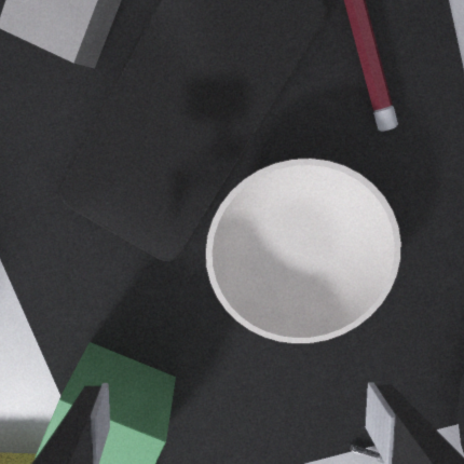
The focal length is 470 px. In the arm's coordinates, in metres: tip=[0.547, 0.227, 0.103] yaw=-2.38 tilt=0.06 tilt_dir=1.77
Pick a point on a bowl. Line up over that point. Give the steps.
Bowl: at (303, 250)
Spot straight below the gripper: (228, 267)
Gap right in the picture ≈ 0.041 m
Gap up in the picture ≈ 0.005 m
Picture right, in the arm's axes = (cos(yaw), sin(yaw)) = (cos(-2.38), sin(-2.38)) = (-0.724, -0.690)
Picture up, in the arm's axes = (-sin(yaw), cos(yaw)) = (0.690, -0.724)
Move = gap right * picture right + gap up * picture up = 0.041 * (-0.724, -0.690) + 0.005 * (0.690, -0.724) = (-0.026, -0.032) m
Goal = tip + move = (0.547, 0.227) + (-0.026, -0.032) = (0.521, 0.195) m
Length of the move = sqrt((-0.026)^2 + (-0.032)^2) = 0.041 m
Lined up before the move (within 0.02 m)? 0.041 >= 0.02, so no
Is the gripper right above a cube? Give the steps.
Cube: at (128, 405)
Spot straight below the gripper: (228, 267)
Gap right in the picture ≈ -0.051 m
Gap up in the picture ≈ -0.065 m
Picture right, in the arm's axes = (cos(yaw), sin(yaw)) = (cos(-2.38), sin(-2.38)) = (-0.724, -0.690)
Picture up, in the arm's axes = (-sin(yaw), cos(yaw)) = (0.690, -0.724)
Move = gap right * picture right + gap up * picture up = -0.051 * (-0.724, -0.690) + (-0.065) * (0.690, -0.724) = (-0.008, 0.082) m
Goal = tip + move = (0.547, 0.227) + (-0.008, 0.082) = (0.539, 0.309) m
Length of the move = sqrt((-0.008)^2 + 0.082^2) = 0.082 m
Lined up (within 0.02 m)? 0.082 >= 0.02, so no
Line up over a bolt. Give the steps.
Bolt: at (367, 452)
Spot straight below the gripper: (228, 267)
Gap right in the picture ≈ 0.083 m
Gap up in the picture ≈ -0.120 m
Picture right, in the arm's axes = (cos(yaw), sin(yaw)) = (cos(-2.38), sin(-2.38)) = (-0.724, -0.690)
Picture up, in the arm's axes = (-sin(yaw), cos(yaw)) = (0.690, -0.724)
Move = gap right * picture right + gap up * picture up = 0.083 * (-0.724, -0.690) + (-0.120) * (0.690, -0.724) = (-0.143, 0.030) m
Goal = tip + move = (0.547, 0.227) + (-0.143, 0.030) = (0.404, 0.257) m
Length of the move = sqrt((-0.143)^2 + 0.030^2) = 0.146 m
Lined up before the move (within 0.02 m)? 0.146 >= 0.02, so no
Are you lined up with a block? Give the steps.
Block: at (58, 8)
Spot straight below the gripper: (228, 267)
Gap right in the picture ≈ -0.074 m
Gap up in the picture ≈ 0.124 m
Picture right, in the arm's axes = (cos(yaw), sin(yaw)) = (cos(-2.38), sin(-2.38)) = (-0.724, -0.690)
Picture up, in the arm's axes = (-sin(yaw), cos(yaw)) = (0.690, -0.724)
Move = gap right * picture right + gap up * picture up = -0.074 * (-0.724, -0.690) + 0.124 * (0.690, -0.724) = (0.139, -0.039) m
Goal = tip + move = (0.547, 0.227) + (0.139, -0.039) = (0.686, 0.188) m
Length of the move = sqrt(0.139^2 + (-0.039)^2) = 0.144 m
Lined up (within 0.02 m)? 0.144 >= 0.02, so no
